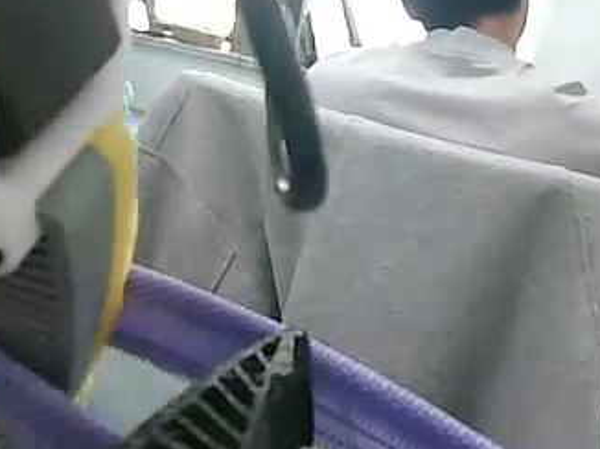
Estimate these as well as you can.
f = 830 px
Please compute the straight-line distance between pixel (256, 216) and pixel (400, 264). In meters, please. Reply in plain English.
The Euclidean distance from pixel (256, 216) to pixel (400, 264) measures 0.150m.
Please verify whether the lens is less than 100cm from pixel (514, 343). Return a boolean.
true
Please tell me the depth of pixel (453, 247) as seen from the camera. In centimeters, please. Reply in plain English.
Pixel (453, 247) is at a depth of 63.8cm.
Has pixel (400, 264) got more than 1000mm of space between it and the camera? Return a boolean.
false
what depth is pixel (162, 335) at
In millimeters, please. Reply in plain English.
The camera sees pixel (162, 335) at a depth of 156mm.
